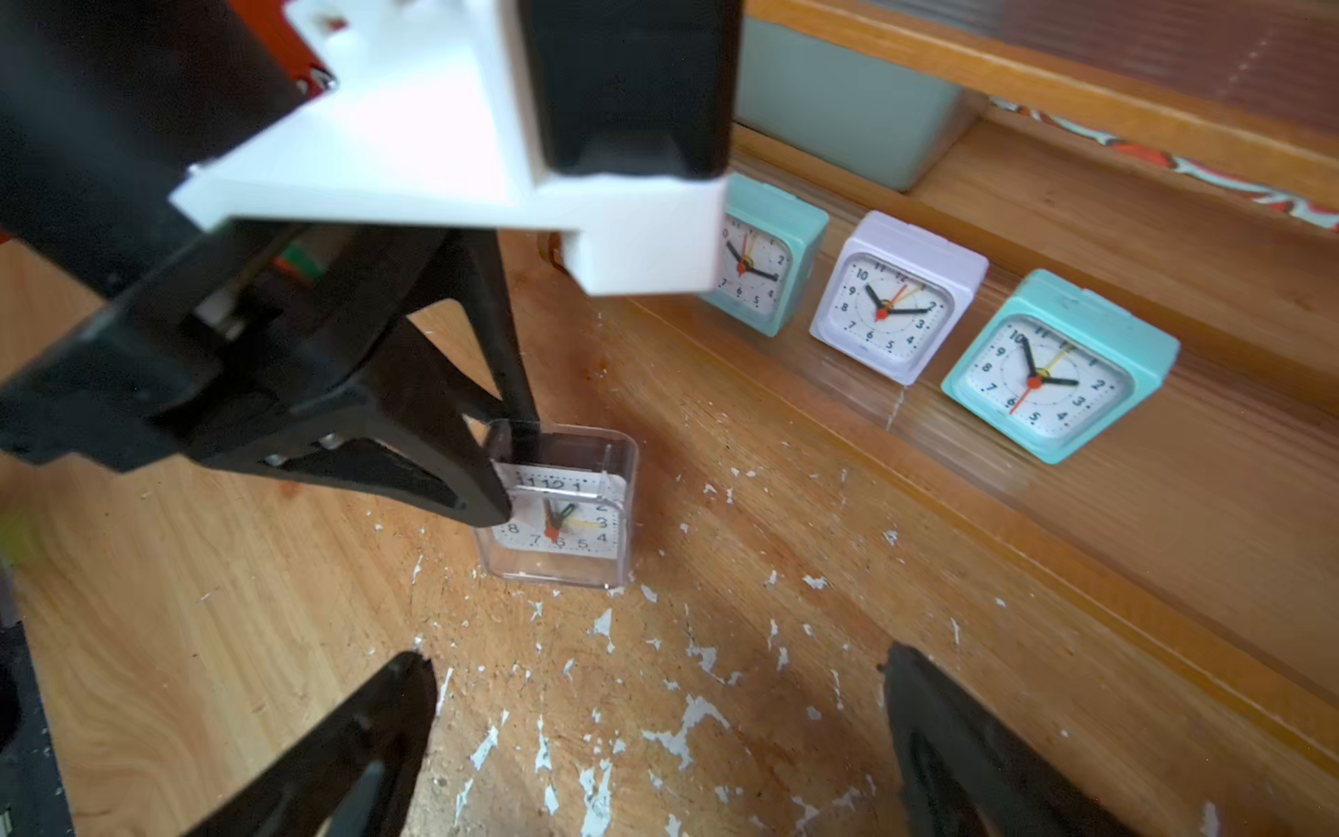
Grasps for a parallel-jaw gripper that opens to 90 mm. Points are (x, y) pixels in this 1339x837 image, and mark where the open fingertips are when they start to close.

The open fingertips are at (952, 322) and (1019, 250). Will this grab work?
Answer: No

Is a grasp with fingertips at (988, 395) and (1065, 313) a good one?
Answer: Yes

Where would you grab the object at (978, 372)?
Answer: [[1001, 293], [1144, 438]]

